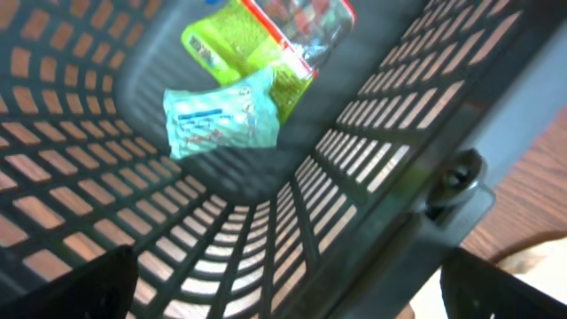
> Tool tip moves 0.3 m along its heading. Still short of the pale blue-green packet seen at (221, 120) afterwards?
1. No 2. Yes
1.
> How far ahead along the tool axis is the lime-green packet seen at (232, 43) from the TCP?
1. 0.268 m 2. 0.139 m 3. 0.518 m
1.
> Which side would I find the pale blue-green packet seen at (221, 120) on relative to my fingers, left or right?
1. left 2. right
1.
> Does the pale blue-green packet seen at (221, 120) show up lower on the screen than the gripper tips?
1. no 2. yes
1.
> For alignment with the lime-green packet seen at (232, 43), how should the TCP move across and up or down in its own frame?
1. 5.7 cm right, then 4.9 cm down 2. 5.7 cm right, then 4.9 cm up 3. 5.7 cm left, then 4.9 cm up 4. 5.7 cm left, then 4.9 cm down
3.
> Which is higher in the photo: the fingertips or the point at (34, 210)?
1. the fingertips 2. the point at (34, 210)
2.
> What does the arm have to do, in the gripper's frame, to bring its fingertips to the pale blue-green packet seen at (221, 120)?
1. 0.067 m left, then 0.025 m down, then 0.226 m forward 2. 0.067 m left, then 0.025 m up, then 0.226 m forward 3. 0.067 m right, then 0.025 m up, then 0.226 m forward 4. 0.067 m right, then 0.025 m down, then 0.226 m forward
1.
